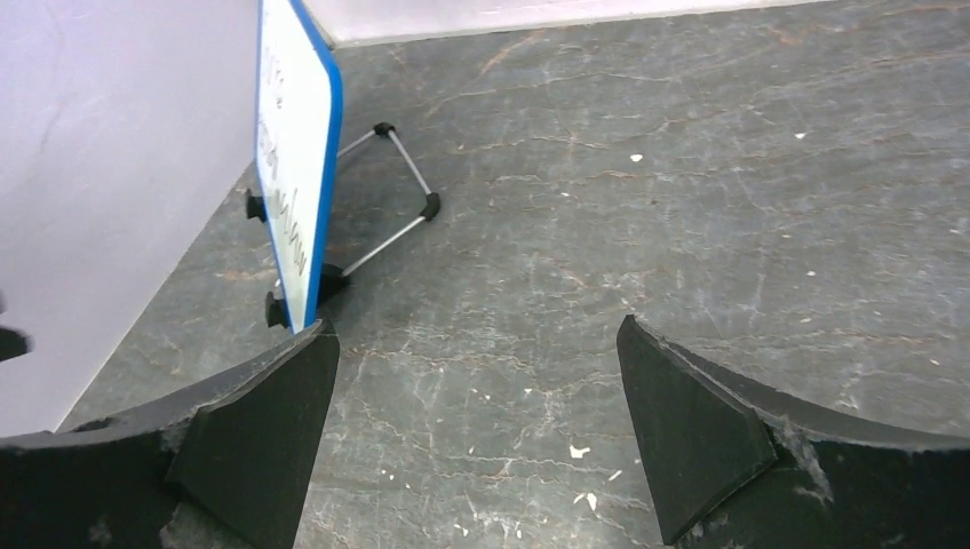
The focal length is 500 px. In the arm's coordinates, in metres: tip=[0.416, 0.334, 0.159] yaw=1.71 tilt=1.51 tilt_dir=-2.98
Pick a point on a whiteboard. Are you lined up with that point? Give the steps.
Whiteboard: at (297, 86)
Going straight down, the gripper lands at: (594, 454)
Error right in the image ≈ -0.126 m
Error up in the image ≈ 0.203 m
Image right, in the arm's axes = (cos(yaw), sin(yaw)) = (cos(1.71), sin(1.71)) = (-0.139, 0.990)
Image up, in the arm's axes = (-sin(yaw), cos(yaw)) = (-0.990, -0.139)
Move = error right × image right + error up × image up = -0.126 × (-0.139, 0.990) + 0.203 × (-0.990, -0.139) = (-0.183, -0.153) m
Goal = tip + move = (0.416, 0.334) + (-0.183, -0.153) = (0.233, 0.181) m
Distance to move = √((-0.183)² + (-0.153)²) = 0.239 m
Lined up (within 0.02 m)? 0.239 ≥ 0.02, so no
